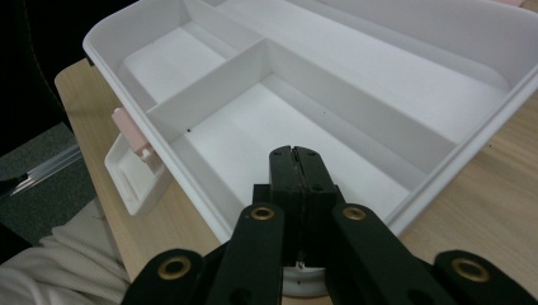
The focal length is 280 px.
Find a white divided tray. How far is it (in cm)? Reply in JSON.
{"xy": [383, 83], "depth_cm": 14.4}
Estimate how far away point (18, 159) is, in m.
1.169
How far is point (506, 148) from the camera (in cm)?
22.4
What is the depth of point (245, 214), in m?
0.067
